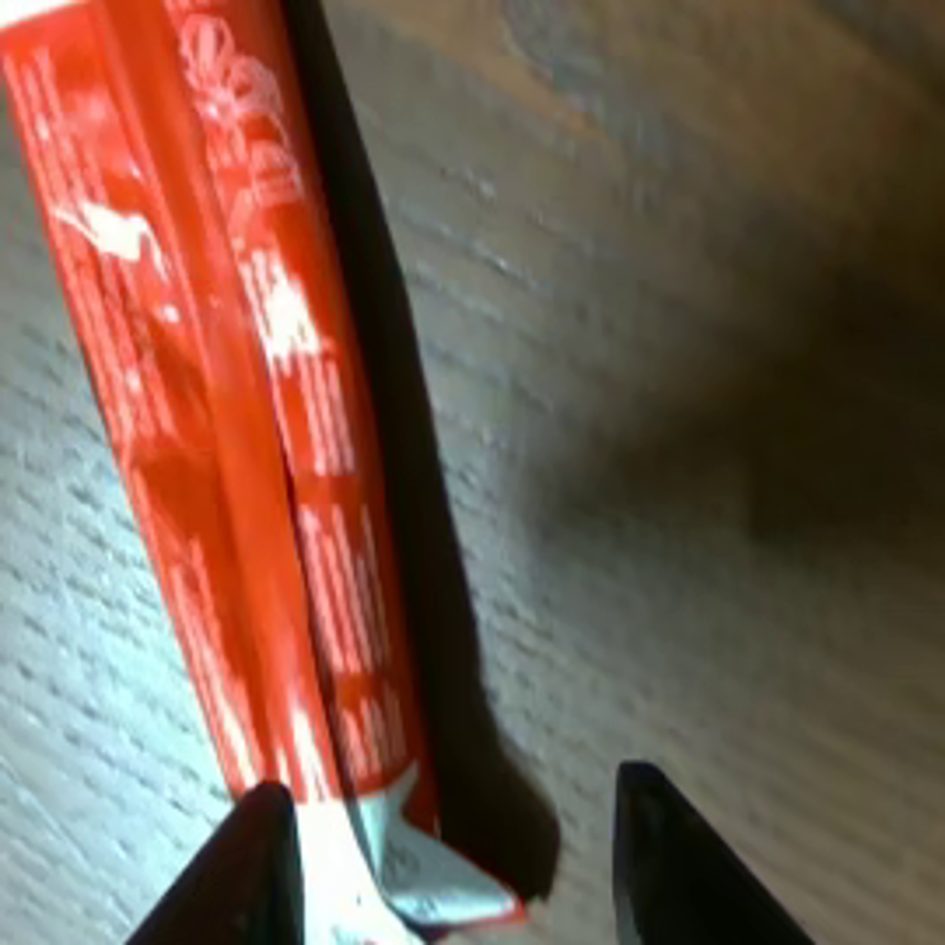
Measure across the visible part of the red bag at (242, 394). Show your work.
Actual span: about 2.7 cm
Edges: (110, 429), (357, 365)
Apparent span = sqrt((357 - 110)^2 + (429 - 365)^2) = 255 px
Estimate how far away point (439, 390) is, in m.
0.122
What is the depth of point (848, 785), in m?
0.123
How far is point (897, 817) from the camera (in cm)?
12.3
